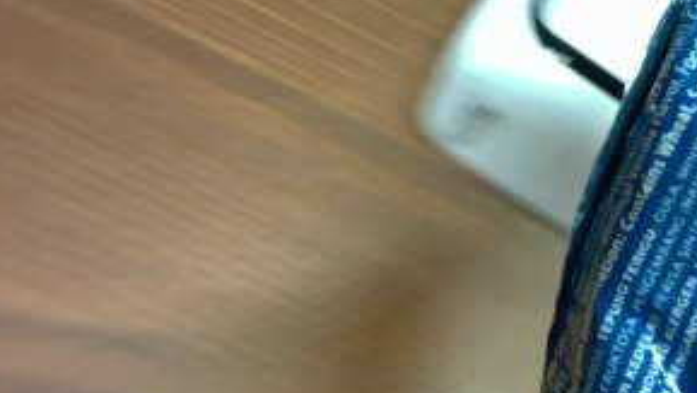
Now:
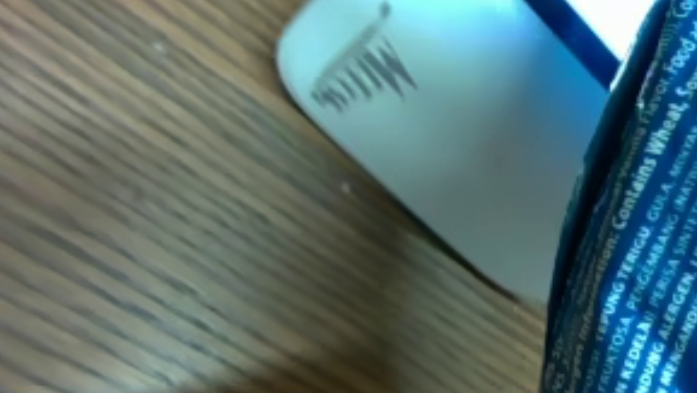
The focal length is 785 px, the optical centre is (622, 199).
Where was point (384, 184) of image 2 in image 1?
[500, 189]
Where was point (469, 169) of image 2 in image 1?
[548, 168]
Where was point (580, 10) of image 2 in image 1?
[588, 52]
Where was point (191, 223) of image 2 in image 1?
[388, 229]
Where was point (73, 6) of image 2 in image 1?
[305, 112]
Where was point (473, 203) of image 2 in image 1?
[558, 191]
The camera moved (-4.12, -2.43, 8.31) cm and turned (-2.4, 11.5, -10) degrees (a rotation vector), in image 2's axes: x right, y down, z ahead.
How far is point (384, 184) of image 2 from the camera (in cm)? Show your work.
Same point in image 1: (500, 189)
Lens distortion: small
Without the rotation = (500, 189) rotated by (2.4, -11.5, 10) degrees = (338, 118)
Shift in y = 118 - 184 = -66 px
Pixels from centre = 118 - 199 = -81 px
Depth = (focal length × move down - pixels from centre × move ahead) / shift = (785 × (-2.43) - (-81) × 8.31) / (-66) = (-1907.55 - (-673.11)) / (-66) = -1234.44 / (-66) = 18.7 cm
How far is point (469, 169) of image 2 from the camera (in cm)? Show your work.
Same point in image 1: (548, 168)
Lens distortion: small
Without the rotation = (548, 168) rotated by (2.4, -11.5, 10) degrees = (394, 106)
Shift in x = 394 - 469 = -75 px
Pixels from centre = 394 - 622 = -228 px
Depth = (focal length × move right - pixels from centre × move ahead) / shift = (785 × (-4.12) - (-228) × 8.31) / (-75) = (-3234.2 - (-1894.68)) / (-75) = -1339.52 / (-75) = 17.9 cm
